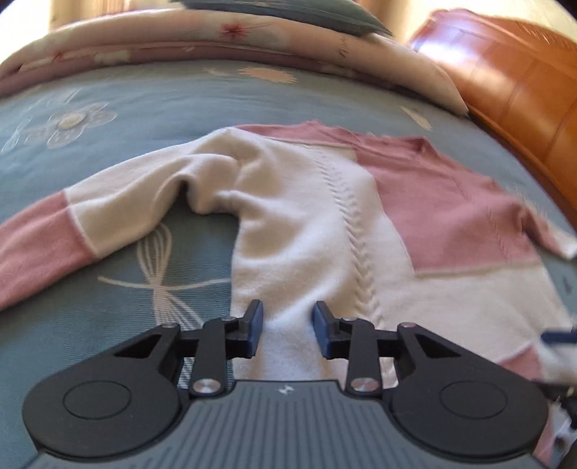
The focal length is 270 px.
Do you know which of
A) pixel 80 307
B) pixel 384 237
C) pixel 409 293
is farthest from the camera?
pixel 384 237

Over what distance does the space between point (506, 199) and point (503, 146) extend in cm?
70.4

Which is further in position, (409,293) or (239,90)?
(239,90)

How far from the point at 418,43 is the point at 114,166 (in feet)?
5.762

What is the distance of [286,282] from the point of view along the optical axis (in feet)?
0.576

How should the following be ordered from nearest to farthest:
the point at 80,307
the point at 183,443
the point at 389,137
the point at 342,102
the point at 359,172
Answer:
the point at 183,443
the point at 80,307
the point at 359,172
the point at 389,137
the point at 342,102

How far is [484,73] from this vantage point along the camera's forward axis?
0.759 metres

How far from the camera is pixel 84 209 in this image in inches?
6.30

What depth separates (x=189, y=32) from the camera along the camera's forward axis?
557mm

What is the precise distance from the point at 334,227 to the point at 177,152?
0.584 ft

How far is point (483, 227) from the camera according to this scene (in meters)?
0.281

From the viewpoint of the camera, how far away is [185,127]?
31.4 cm

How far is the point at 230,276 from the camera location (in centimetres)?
18.2

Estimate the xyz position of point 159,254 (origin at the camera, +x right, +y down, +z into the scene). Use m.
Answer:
(-0.090, 0.008, 0.178)

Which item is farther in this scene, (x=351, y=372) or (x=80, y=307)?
(x=80, y=307)

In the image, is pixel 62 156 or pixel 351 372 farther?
pixel 62 156

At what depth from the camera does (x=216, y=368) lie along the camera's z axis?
69mm

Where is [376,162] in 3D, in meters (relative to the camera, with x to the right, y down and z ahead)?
(0.120, -0.108, 0.331)

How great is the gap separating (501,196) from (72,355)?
1.885ft

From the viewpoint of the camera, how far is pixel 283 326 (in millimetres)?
156

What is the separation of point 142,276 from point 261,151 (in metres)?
0.164

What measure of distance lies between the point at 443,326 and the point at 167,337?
192 millimetres

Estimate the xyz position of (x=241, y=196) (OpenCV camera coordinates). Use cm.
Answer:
(-3.6, -3.9, 21.6)
